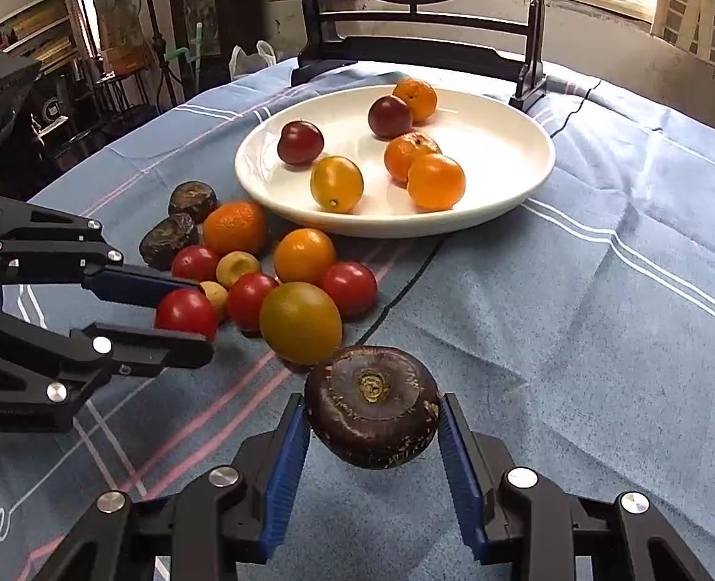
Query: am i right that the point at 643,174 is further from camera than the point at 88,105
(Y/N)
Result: N
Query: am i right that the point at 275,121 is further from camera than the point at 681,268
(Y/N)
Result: Y
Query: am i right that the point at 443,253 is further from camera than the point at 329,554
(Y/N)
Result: Y
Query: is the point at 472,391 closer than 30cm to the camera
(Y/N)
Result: Y
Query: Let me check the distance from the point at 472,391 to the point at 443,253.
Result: 9cm
